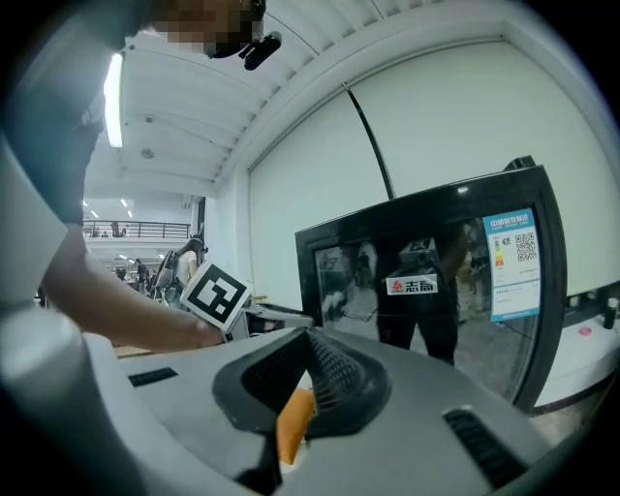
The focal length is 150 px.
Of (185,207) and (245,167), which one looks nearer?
(245,167)

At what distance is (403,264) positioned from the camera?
150 mm

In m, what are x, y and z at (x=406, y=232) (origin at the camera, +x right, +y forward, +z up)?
(0.109, 0.148, 0.020)

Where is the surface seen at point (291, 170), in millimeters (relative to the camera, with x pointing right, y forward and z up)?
(-196, 1379, 815)

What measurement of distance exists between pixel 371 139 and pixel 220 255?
8.255 feet

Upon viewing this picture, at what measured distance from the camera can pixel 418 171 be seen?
27.24 inches

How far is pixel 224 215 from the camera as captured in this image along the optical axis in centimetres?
209.5

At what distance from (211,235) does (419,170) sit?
128.40 inches

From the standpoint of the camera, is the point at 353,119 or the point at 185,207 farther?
the point at 185,207

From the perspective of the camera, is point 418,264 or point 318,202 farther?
point 318,202

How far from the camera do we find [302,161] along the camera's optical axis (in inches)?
50.26

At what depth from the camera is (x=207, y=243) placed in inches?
112.81

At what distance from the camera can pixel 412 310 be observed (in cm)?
14.4

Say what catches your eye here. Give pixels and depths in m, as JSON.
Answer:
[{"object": "fridge", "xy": [436, 280], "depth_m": 0.126}]

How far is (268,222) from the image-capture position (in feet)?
5.264

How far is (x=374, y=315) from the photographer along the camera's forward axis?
0.166 m

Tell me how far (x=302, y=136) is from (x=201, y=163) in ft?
6.041

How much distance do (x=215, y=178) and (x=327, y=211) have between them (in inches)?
96.08
